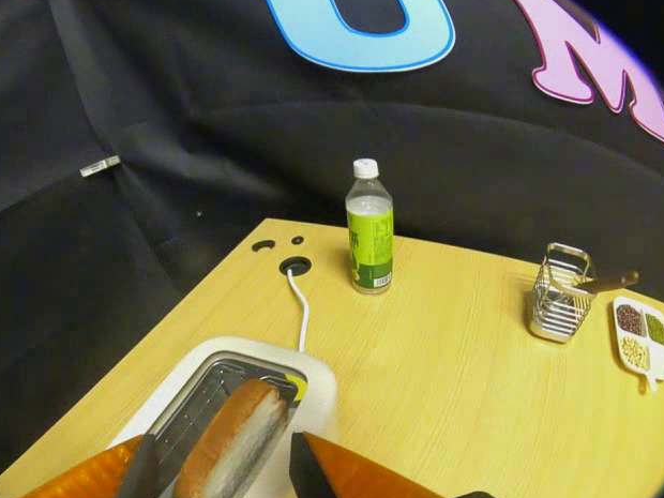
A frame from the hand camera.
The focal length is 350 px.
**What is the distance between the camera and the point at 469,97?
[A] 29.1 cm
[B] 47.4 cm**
B

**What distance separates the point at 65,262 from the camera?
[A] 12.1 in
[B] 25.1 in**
B

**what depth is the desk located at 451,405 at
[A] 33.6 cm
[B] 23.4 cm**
A

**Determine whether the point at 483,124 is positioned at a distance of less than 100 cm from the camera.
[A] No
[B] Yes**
B

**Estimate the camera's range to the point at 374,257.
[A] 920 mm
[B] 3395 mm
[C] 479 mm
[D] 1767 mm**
C

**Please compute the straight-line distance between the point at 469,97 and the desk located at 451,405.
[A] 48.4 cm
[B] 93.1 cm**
A

